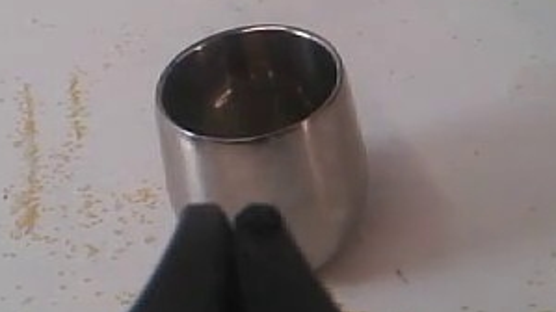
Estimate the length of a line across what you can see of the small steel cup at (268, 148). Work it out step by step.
True size ≈ 7.1 cm
Edges: (163, 166), (360, 133)
Size in pixels = √((360 - 163)² + (166 - 133)²) = 200 px
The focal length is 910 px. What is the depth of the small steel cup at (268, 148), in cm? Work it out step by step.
Distance from the camera = focal length × true size / size in pixels = 910 × 7.1 / 200 = 32.3 cm
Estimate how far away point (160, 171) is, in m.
0.393
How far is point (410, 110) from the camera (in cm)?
39.8
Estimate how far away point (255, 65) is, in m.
0.345
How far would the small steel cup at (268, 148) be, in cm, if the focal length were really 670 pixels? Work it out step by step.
Distance from the camera = focal length × true size / size in pixels = 670 × 7.1 / 200 = 23.8 cm
